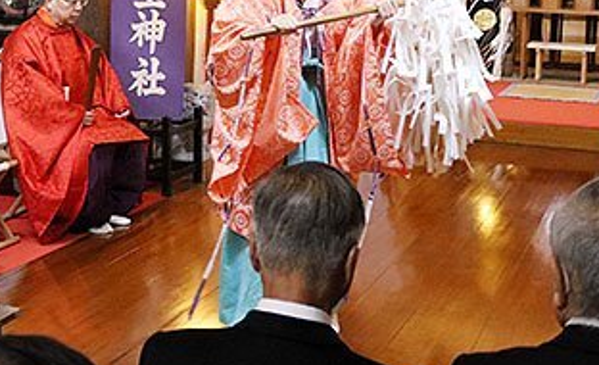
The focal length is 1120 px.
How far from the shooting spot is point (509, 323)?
4696mm

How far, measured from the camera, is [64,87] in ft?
20.5

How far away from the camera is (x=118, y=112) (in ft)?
21.4

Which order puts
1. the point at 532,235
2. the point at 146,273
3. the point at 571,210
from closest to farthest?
the point at 571,210 → the point at 146,273 → the point at 532,235

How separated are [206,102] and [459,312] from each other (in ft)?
10.8

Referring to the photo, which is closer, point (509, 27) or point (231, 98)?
point (231, 98)

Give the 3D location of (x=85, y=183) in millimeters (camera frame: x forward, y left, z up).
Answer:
(6000, 1149, -6)

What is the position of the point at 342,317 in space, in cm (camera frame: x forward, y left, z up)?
(476, -18, -57)

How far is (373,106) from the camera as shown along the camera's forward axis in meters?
4.28

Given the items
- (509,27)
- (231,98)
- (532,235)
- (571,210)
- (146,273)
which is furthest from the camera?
(509,27)

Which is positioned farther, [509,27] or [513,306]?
[509,27]

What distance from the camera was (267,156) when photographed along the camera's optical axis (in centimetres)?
425

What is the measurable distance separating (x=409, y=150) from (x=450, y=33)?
50cm

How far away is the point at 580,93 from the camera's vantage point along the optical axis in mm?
12300

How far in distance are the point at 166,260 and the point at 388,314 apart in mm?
1327

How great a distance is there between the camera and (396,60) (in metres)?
4.09

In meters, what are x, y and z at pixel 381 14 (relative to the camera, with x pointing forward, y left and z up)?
(4.07, -0.30, 0.61)

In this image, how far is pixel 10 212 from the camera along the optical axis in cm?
646

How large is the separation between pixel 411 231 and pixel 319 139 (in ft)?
6.94

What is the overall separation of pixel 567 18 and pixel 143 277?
10562 mm

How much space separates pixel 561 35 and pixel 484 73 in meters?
11.1

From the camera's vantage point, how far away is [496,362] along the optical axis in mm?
1677

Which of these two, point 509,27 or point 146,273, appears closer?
point 146,273
